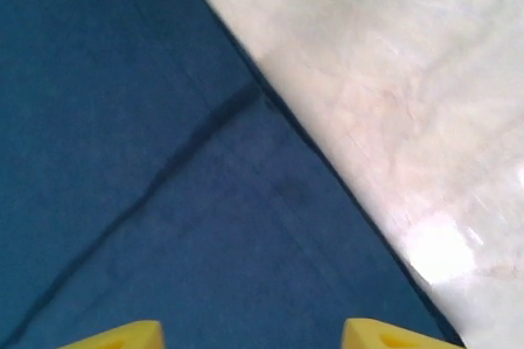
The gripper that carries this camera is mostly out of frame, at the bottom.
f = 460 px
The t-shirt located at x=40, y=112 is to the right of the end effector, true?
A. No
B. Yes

A.

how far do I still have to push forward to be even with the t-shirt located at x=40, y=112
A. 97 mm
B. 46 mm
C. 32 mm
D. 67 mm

A.

